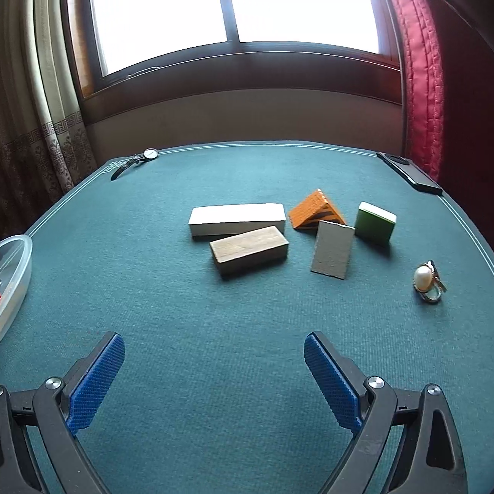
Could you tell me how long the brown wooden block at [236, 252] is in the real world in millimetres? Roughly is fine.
62 millimeters.

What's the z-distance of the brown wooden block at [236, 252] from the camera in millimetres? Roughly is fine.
184 millimeters.

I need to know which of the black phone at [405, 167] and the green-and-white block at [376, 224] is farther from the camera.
The black phone.

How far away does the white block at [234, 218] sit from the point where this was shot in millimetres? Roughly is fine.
215 millimeters.

